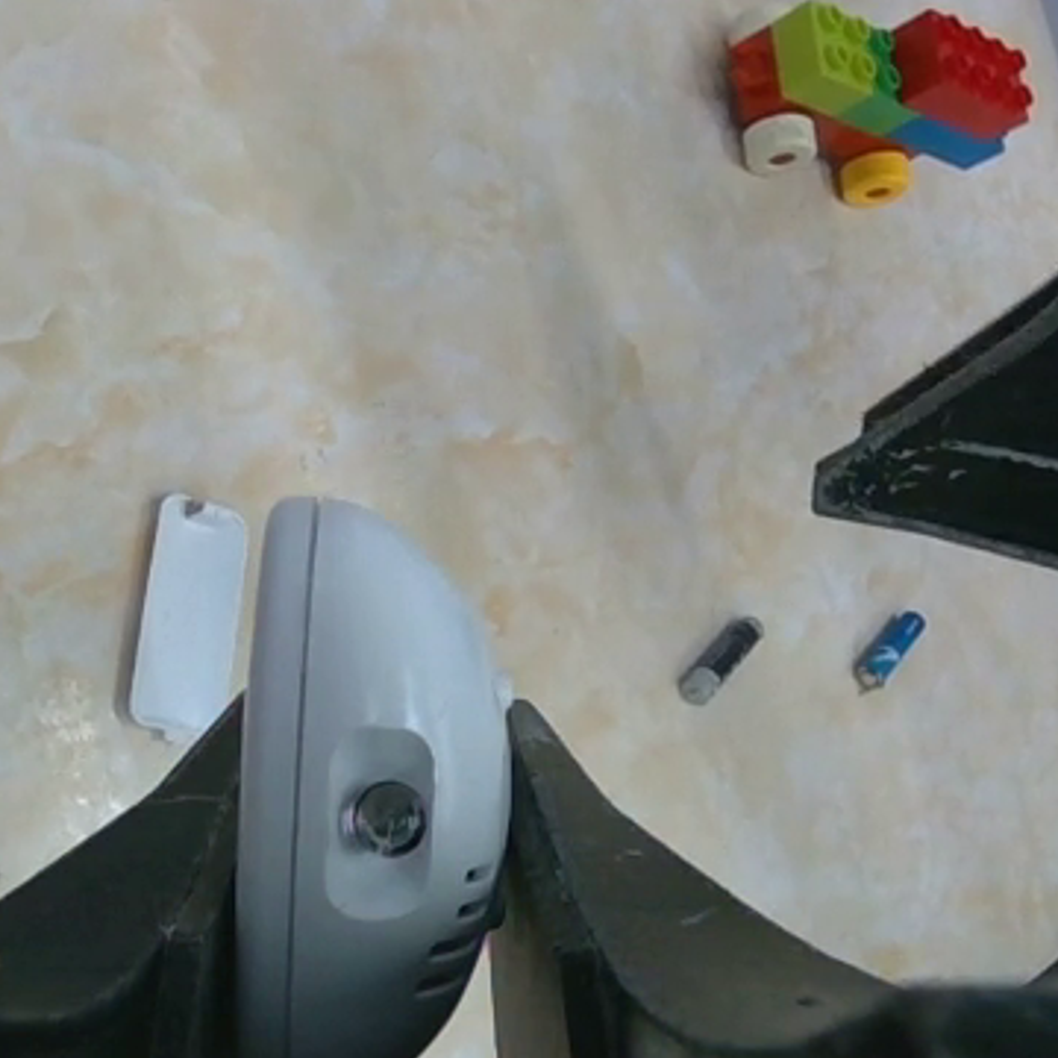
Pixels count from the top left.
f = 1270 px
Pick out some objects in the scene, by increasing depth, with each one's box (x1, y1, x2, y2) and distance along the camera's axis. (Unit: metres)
white rectangular eraser: [129, 494, 247, 741], 0.321 m
small black cylinder: [679, 617, 764, 705], 0.442 m
small blue battery: [855, 611, 926, 694], 0.486 m

